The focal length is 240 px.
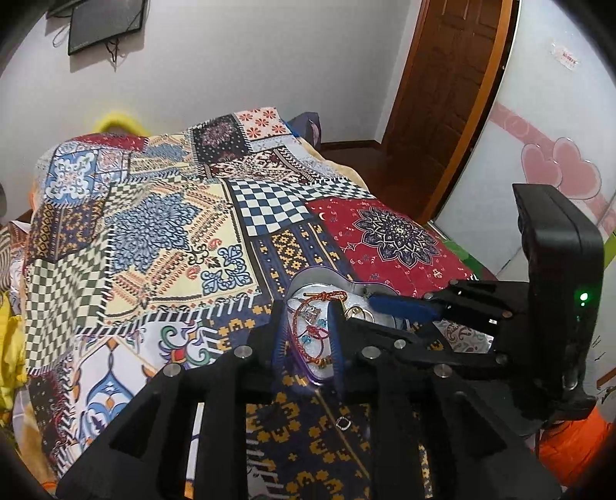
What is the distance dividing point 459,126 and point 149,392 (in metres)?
1.908

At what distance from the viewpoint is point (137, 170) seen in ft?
1.238

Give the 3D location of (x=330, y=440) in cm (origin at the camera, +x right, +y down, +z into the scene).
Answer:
(1.6, 14.3, 13.2)

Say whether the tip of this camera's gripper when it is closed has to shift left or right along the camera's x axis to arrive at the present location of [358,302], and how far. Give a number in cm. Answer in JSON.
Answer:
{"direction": "right", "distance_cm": 4.4}

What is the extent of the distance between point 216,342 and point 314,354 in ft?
0.280

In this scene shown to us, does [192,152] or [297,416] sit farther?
[192,152]

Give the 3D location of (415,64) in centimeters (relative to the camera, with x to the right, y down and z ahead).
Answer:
(86.2, -149.3, 133.2)

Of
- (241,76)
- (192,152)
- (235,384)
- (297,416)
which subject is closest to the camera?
(235,384)

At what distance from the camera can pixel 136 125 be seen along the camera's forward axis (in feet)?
2.822

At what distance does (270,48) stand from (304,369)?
149.2 cm

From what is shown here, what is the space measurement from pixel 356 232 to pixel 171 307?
0.722 feet

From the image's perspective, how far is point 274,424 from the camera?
0.455ft

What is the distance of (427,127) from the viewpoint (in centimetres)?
152.5

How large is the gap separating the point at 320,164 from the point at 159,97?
1.046m

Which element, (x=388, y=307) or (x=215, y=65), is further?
(x=215, y=65)

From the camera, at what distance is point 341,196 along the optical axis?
37.6cm

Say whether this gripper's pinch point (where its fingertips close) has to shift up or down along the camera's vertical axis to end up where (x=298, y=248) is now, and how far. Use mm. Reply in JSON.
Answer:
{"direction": "up", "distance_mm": 35}

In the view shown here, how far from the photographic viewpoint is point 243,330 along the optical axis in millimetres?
193

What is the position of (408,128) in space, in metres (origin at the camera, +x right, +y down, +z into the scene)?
(0.838, -1.012, 1.684)

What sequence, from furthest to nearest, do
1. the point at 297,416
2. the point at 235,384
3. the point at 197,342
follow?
the point at 197,342 > the point at 297,416 > the point at 235,384

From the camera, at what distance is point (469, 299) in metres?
0.135

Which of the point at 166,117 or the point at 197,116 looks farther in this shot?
the point at 197,116

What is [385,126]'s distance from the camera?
1.871 meters

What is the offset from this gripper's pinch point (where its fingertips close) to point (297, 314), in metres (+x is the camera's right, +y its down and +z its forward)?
(-0.008, 0.017, 0.052)

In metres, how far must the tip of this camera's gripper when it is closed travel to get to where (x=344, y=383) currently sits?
0.066

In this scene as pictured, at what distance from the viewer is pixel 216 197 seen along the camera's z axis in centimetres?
29.1

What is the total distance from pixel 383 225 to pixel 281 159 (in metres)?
0.353
